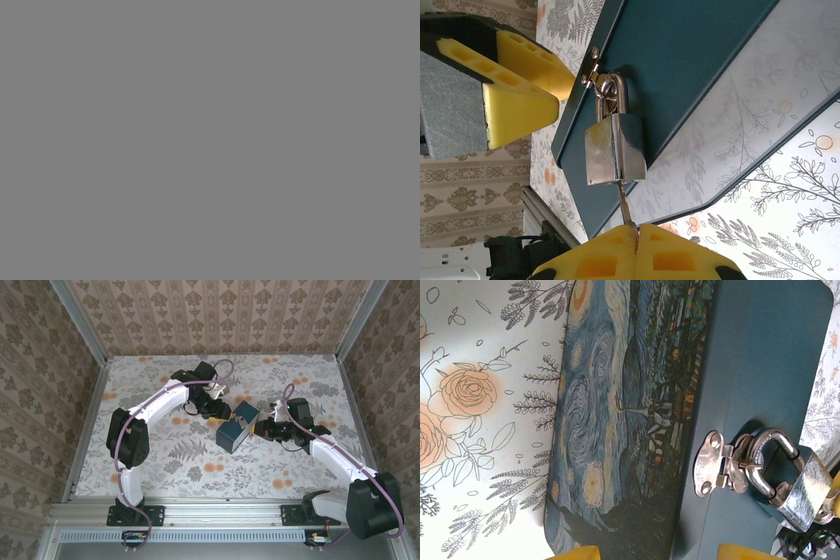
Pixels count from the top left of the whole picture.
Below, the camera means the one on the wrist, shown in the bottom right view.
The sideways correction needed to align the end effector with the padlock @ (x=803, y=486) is 5.9 cm to the right.
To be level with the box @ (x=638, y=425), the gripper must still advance 3.3 cm.
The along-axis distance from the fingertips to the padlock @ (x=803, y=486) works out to 2.7 cm.
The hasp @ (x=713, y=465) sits 3.6 cm from the gripper's fingertips.
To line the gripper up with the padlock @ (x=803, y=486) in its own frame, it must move 1.1 cm up.
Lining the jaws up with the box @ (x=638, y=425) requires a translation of 0.8 cm to the left and 3.5 cm up.
